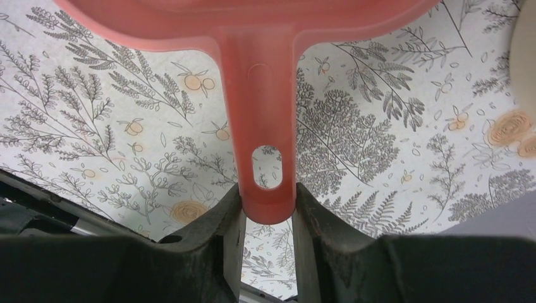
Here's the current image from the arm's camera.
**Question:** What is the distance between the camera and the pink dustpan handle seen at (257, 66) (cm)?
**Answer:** about 9.1 centimetres

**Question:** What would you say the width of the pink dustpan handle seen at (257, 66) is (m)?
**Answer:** about 0.024 metres

